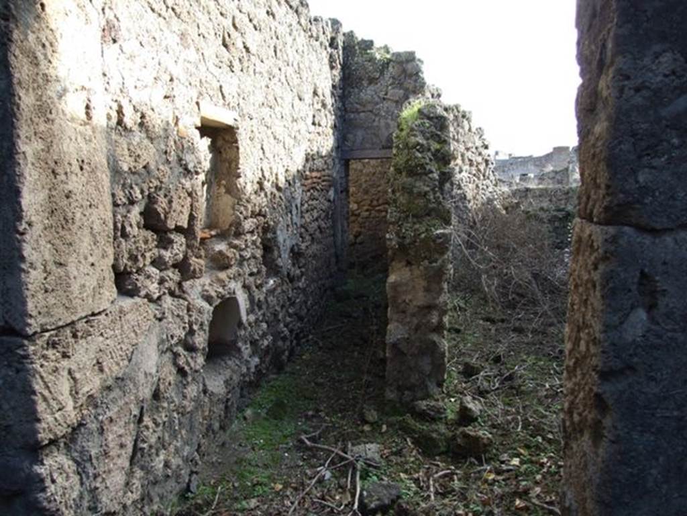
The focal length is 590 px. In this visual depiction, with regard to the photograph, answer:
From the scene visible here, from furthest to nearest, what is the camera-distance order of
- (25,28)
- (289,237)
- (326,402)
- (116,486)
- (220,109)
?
(289,237) → (326,402) → (220,109) → (116,486) → (25,28)

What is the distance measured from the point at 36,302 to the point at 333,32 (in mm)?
6865

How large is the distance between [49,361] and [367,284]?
5.89 metres

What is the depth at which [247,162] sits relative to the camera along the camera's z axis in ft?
15.0

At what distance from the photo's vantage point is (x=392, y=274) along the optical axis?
4820 mm

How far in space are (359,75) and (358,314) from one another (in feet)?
11.8

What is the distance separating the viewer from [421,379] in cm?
465

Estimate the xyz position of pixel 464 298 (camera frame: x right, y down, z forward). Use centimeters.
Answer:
(141, 47, 684)

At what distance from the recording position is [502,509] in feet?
11.0

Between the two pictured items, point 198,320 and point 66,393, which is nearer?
point 66,393

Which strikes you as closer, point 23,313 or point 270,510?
point 23,313

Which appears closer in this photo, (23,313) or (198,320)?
(23,313)

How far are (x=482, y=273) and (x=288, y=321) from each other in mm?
2007

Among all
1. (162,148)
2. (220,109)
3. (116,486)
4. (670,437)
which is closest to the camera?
(670,437)

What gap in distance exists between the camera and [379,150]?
27.5 feet

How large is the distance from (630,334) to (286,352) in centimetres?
441

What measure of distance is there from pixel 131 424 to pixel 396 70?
6.75m

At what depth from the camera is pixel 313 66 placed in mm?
6867

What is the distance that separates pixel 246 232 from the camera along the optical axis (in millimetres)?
4621

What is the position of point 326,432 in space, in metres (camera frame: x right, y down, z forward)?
(-0.13, 1.31, 4.42)

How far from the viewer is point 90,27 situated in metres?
2.46

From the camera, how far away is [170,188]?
3225mm

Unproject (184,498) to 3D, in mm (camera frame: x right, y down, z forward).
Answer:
(-944, 1427, 3490)
